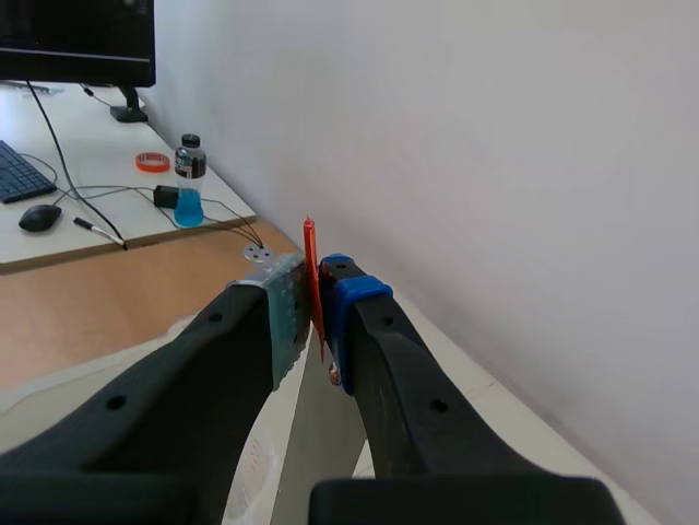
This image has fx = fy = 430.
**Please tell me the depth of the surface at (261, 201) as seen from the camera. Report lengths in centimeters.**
117.4 centimeters

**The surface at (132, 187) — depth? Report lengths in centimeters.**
113.0 centimeters

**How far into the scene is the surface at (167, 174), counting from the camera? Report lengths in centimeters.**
122.8 centimeters

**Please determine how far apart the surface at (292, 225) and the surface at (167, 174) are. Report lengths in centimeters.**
43.1 centimeters

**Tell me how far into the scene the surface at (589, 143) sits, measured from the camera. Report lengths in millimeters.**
559 millimeters

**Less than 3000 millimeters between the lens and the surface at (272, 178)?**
Yes

